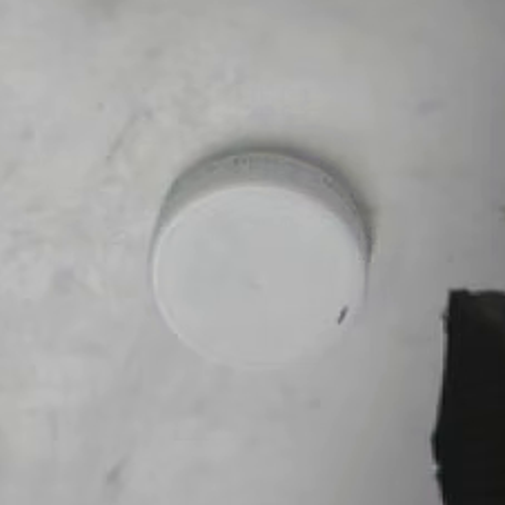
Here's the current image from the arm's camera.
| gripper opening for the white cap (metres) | 0.038 |
